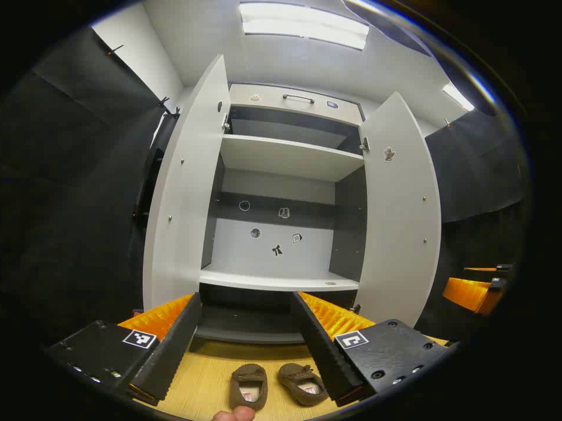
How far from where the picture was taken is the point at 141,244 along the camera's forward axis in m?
0.796

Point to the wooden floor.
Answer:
(208, 374)

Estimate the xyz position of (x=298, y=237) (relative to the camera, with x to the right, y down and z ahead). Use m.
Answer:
(0.072, 0.125, 0.754)

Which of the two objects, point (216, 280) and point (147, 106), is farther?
point (147, 106)

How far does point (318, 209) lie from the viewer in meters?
0.782

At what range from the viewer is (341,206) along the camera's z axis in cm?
72.8

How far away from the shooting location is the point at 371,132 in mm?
507

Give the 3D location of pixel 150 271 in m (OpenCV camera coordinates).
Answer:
(-0.146, 0.080, 0.164)

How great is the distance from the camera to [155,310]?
89 millimetres

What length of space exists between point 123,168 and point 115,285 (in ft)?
2.182

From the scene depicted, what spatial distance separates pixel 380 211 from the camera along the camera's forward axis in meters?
0.469

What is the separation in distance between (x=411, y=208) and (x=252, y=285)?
432mm

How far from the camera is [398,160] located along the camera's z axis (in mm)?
393

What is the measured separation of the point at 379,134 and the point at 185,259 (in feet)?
2.035

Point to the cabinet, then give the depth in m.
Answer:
(284, 204), 0.759 m

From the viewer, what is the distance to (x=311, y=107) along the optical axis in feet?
1.879

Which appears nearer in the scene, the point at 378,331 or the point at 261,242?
the point at 378,331

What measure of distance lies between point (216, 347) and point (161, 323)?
57.1 cm
